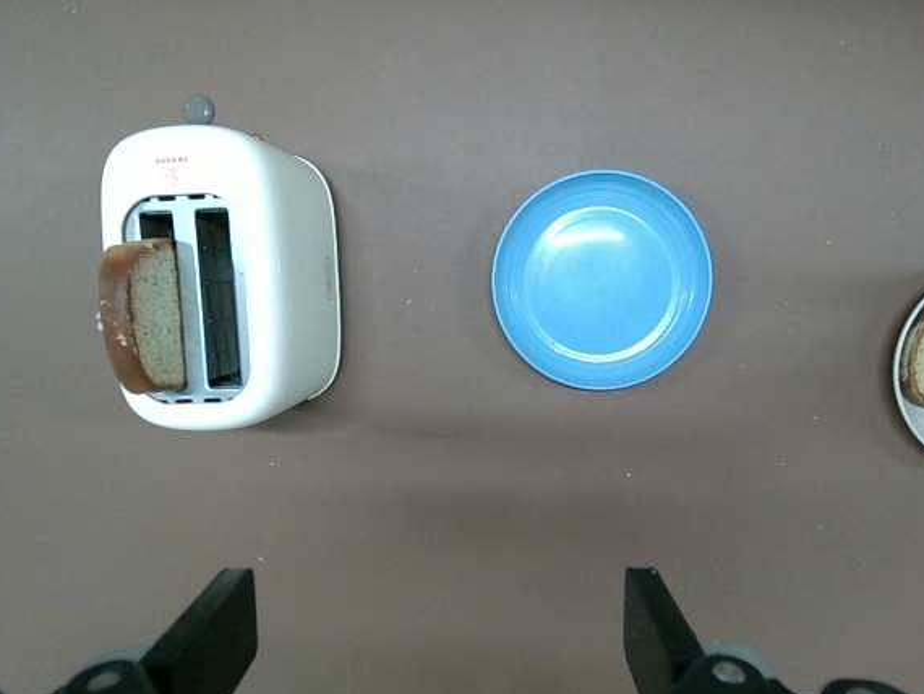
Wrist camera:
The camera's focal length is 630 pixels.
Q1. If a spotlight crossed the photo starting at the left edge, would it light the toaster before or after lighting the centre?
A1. before

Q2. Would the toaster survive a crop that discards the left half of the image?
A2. no

